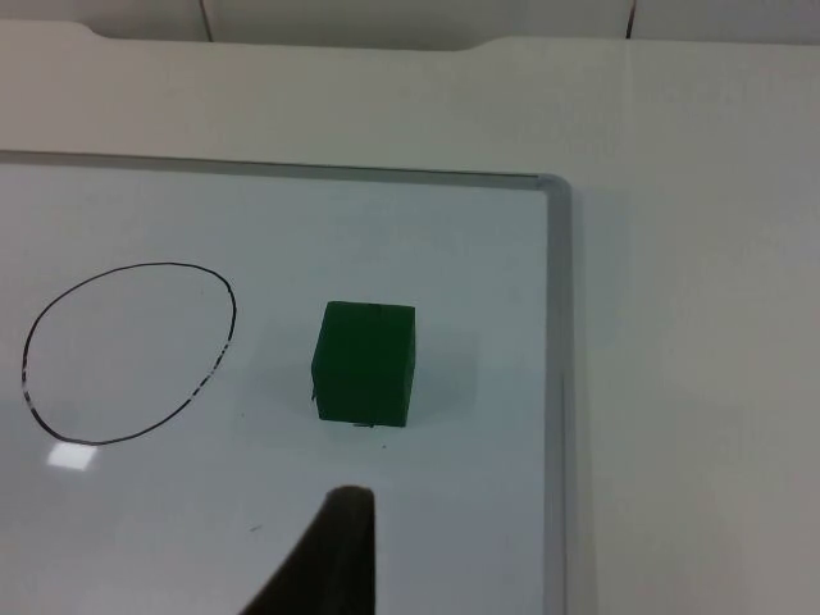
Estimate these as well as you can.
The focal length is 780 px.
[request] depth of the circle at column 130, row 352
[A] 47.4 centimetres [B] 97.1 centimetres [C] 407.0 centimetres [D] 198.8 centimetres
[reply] A
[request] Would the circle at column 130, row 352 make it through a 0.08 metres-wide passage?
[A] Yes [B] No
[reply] B
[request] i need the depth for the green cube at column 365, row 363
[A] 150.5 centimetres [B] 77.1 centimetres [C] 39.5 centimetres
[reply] C
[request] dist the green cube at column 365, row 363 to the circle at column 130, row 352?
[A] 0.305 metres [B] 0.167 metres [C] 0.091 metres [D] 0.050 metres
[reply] B
